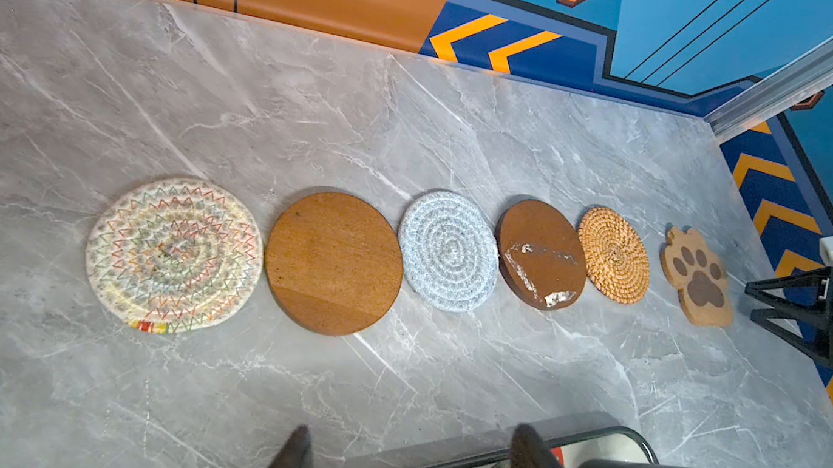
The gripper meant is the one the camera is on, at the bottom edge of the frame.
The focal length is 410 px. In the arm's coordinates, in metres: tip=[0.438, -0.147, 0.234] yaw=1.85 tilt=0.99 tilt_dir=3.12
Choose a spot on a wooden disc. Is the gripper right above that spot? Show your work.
Wooden disc: pixel (334, 267)
Going straight down, the gripper lands at: (275, 442)
Error right in the image ≈ 0.027 m
Error up in the image ≈ 0.113 m
Image right, in the arm's axes = (cos(yaw), sin(yaw)) = (cos(1.85), sin(1.85)) = (-0.276, 0.961)
Image up, in the arm's axes = (-sin(yaw), cos(yaw)) = (-0.961, -0.276)
Move = error right × image right + error up × image up = 0.027 × (-0.276, 0.961) + 0.113 × (-0.961, -0.276) = (-0.116, -0.005) m
New position = tip + move = (0.438, -0.147) + (-0.116, -0.005) = (0.322, -0.152) m
Distance to move = √((-0.116)² + (-0.005)²) = 0.116 m
Lined up (within 0.02 m)? 0.116 ≥ 0.02, so no
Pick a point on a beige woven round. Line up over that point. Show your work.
Beige woven round: pixel (613, 247)
Going straight down, the gripper lands at: (275, 442)
Error right in the image ≈ 0.350 m
Error up in the image ≈ 0.180 m
Image right, in the arm's axes = (cos(yaw), sin(yaw)) = (cos(1.85), sin(1.85)) = (-0.276, 0.961)
Image up, in the arm's axes = (-sin(yaw), cos(yaw)) = (-0.961, -0.276)
Move = error right × image right + error up × image up = 0.350 × (-0.276, 0.961) + 0.180 × (-0.961, -0.276) = (-0.270, 0.287) m
New position = tip + move = (0.438, -0.147) + (-0.270, 0.287) = (0.168, 0.140) m
Distance to move = √((-0.270)² + 0.287²) = 0.394 m
Already lined up (within 0.02 m)? 0.394 ≥ 0.02, so no
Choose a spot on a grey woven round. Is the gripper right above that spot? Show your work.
Grey woven round: pixel (447, 237)
Going straight down, the gripper lands at: (275, 442)
Error right in the image ≈ 0.131 m
Error up in the image ≈ 0.156 m
Image right, in the arm's axes = (cos(yaw), sin(yaw)) = (cos(1.85), sin(1.85)) = (-0.276, 0.961)
Image up, in the arm's axes = (-sin(yaw), cos(yaw)) = (-0.961, -0.276)
Move = error right × image right + error up × image up = 0.131 × (-0.276, 0.961) + 0.156 × (-0.961, -0.276) = (-0.186, 0.083) m
New position = tip + move = (0.438, -0.147) + (-0.186, 0.083) = (0.252, -0.064) m
Distance to move = √((-0.186)² + 0.083²) = 0.204 m
Lined up (within 0.02 m)? 0.204 ≥ 0.02, so no
